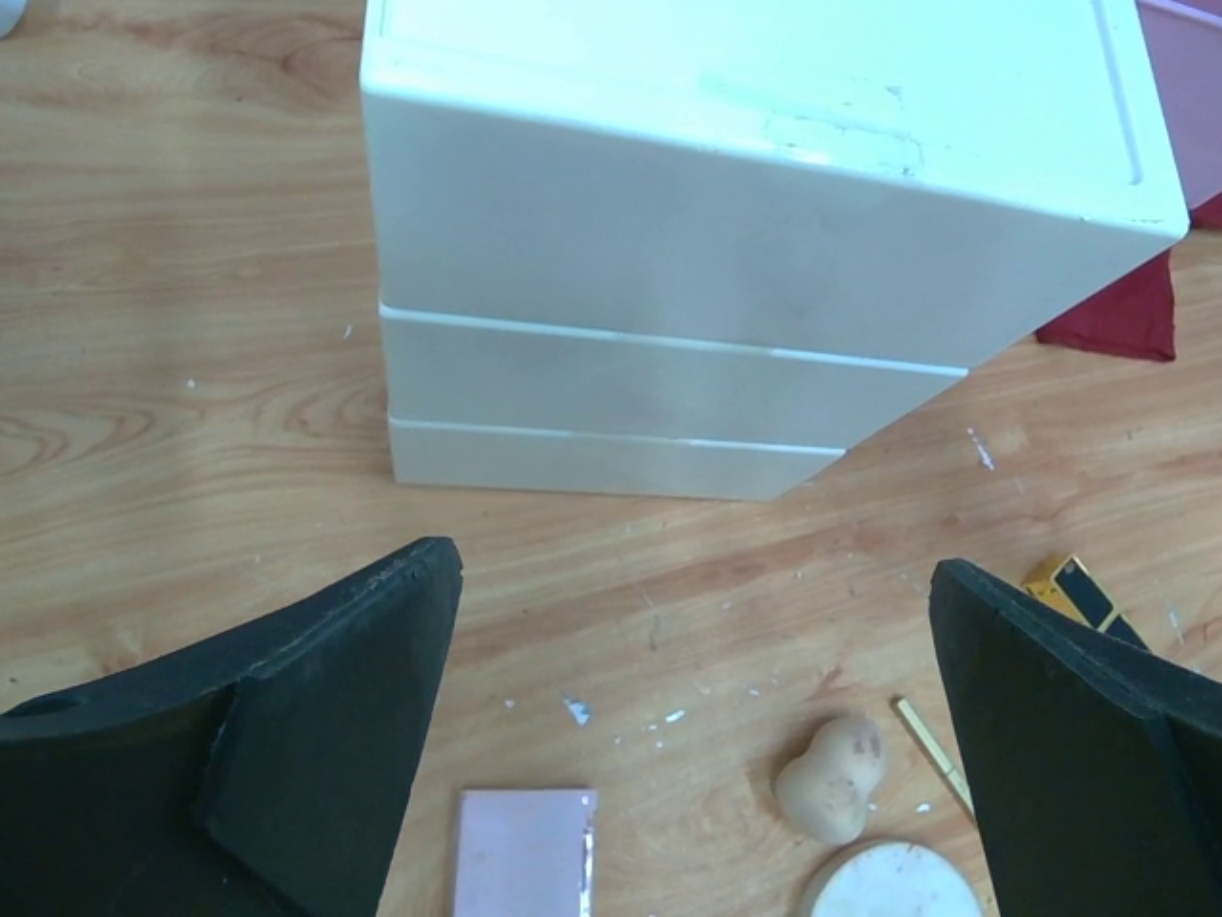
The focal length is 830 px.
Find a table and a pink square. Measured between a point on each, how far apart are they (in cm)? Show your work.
Table: at (121, 476), depth ≈ 31.5 cm
Pink square: at (526, 849), depth ≈ 31.2 cm
Gap in the image plane ≈ 21.1 cm
Depth gap = 31.5 - 31.2 = 0.3 cm
Total distance = sqrt(gap in the image plane^2 + depth gap^2) = sqrt(21.1^2 + 0.3^2) = 21.1 cm
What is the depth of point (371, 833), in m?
0.113
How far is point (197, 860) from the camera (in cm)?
7.3
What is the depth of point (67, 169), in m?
0.341
